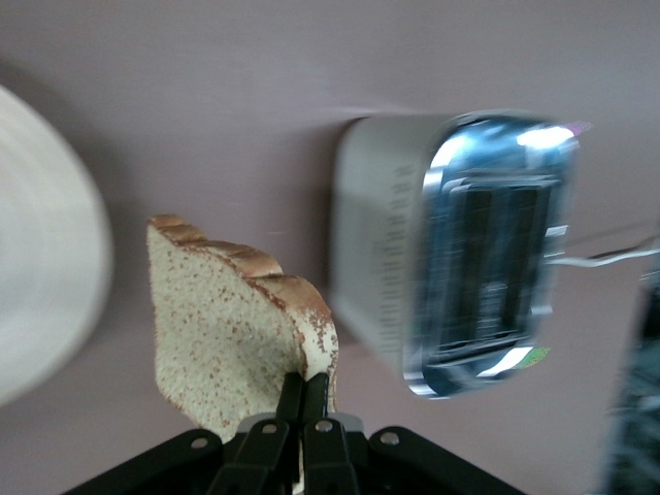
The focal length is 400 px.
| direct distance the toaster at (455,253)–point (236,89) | 252 mm |
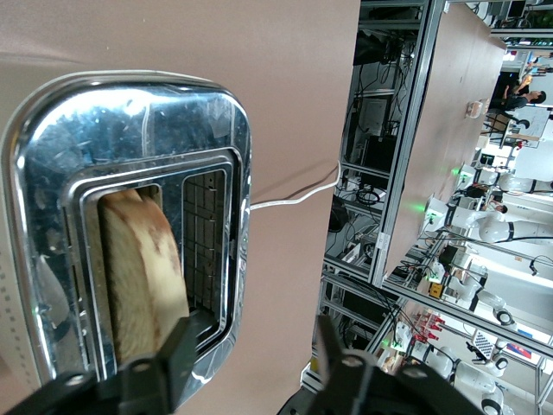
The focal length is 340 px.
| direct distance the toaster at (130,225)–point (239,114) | 102 mm |
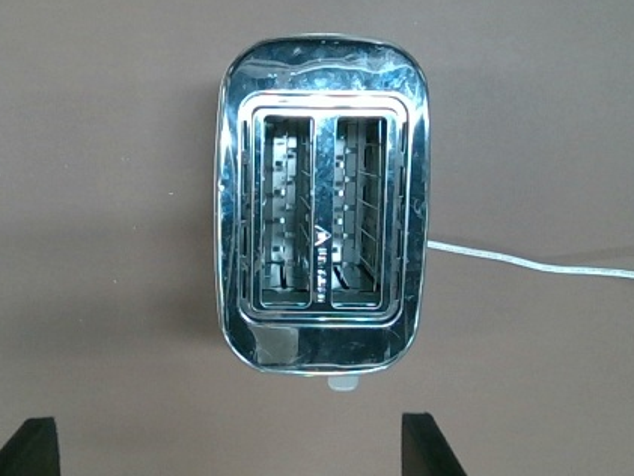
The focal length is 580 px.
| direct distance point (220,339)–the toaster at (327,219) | 254 mm |
